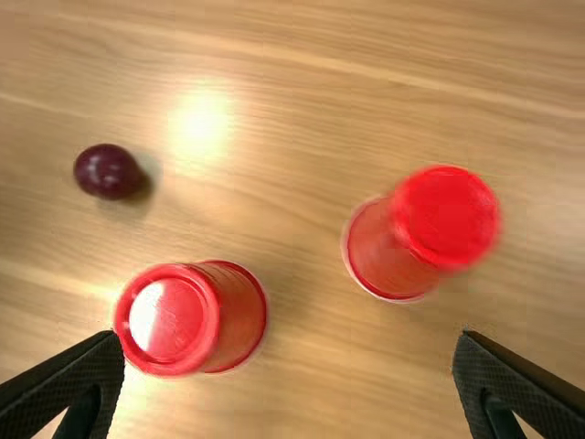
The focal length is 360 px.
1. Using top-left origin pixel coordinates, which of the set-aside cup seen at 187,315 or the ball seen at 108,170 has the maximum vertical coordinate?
the set-aside cup
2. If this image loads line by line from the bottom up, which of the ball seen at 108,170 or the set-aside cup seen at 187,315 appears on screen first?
the set-aside cup
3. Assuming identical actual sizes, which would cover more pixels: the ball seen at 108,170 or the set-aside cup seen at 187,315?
the set-aside cup
